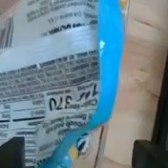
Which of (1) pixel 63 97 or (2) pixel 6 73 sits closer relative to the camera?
(1) pixel 63 97

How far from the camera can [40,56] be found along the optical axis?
0.125m

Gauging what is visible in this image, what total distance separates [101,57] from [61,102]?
0.073 ft

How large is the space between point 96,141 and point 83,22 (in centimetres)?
16.7

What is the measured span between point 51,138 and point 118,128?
0.557 feet

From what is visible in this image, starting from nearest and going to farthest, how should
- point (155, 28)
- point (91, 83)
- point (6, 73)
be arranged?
point (91, 83) → point (6, 73) → point (155, 28)

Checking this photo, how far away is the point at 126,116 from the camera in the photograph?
0.285 m

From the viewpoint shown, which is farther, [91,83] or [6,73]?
[6,73]

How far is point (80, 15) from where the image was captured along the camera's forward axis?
0.396 ft

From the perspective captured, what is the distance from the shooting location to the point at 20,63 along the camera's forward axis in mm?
132

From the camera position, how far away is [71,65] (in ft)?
0.384

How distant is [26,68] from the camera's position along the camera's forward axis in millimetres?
129

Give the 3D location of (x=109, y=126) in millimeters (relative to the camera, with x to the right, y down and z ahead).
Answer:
(21, 38, 276)

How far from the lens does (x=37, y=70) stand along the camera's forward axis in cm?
12.5

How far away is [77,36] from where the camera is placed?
119 millimetres

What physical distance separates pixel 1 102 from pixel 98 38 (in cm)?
5.4

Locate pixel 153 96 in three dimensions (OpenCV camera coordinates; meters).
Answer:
(0.064, 0.013, 0.300)

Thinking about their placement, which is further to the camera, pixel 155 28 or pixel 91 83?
pixel 155 28

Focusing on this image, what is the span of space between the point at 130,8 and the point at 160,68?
63mm

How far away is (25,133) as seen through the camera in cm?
12.8

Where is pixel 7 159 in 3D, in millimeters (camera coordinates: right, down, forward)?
(-21, 21, 81)

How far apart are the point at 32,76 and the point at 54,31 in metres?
0.020

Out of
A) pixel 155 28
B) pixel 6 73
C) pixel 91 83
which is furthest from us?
pixel 155 28
